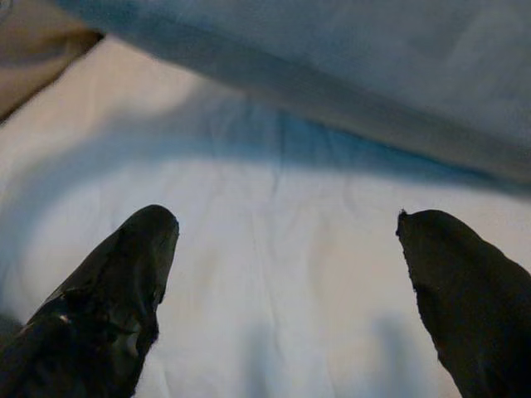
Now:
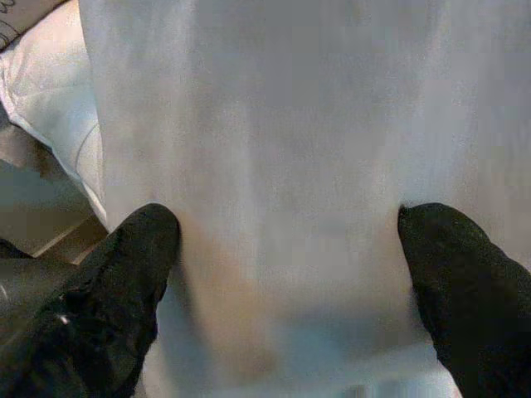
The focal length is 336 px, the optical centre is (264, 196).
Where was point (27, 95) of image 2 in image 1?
out of view
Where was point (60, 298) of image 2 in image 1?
on the gripper
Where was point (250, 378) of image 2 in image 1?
out of view
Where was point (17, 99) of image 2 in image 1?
out of view
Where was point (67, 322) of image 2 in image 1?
on the gripper
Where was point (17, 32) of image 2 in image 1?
out of view
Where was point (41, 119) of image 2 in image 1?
out of view
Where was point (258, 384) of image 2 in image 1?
out of view
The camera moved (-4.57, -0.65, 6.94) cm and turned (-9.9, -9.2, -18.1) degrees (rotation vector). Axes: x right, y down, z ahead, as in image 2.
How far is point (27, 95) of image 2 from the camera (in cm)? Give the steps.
Match in image 1: out of view, so can't triangulate
Depth ≈ 29.0 cm
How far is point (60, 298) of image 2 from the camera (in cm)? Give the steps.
Match in image 1: it moves with the camera, so can't triangulate
Depth ≈ 5.8 cm
